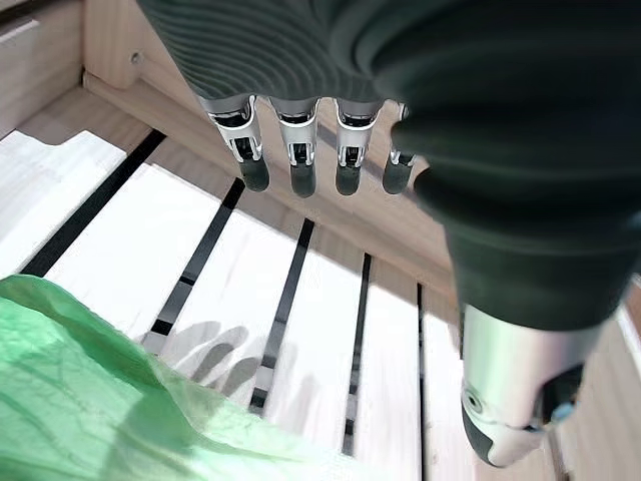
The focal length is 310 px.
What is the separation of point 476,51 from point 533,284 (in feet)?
0.12

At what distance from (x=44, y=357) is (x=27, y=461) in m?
0.04

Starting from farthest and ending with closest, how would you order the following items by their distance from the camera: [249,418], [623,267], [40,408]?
[249,418], [40,408], [623,267]

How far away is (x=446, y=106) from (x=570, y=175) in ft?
0.07

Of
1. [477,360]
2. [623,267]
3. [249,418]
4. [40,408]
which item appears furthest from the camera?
[249,418]

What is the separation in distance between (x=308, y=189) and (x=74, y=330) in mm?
145

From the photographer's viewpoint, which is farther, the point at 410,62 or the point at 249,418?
the point at 249,418

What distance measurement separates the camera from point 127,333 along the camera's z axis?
183 mm

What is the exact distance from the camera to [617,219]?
0.04 meters

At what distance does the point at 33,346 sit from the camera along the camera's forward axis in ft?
0.51

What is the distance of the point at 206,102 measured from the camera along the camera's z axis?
0.10 metres

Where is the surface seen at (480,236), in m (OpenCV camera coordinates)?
(0.027, -0.004, 0.055)

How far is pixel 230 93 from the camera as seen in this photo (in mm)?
91

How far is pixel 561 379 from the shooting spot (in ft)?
0.21

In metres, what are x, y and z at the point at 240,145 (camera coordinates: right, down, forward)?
(-0.038, -0.051, 0.142)

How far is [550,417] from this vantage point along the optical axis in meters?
0.07

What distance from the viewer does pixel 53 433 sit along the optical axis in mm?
144

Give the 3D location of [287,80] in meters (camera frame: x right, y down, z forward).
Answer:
(-0.010, -0.046, 0.080)

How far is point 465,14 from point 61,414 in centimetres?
20.8

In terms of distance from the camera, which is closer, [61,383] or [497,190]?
[497,190]

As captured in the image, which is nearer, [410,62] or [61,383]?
[410,62]

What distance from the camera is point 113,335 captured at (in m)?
0.17
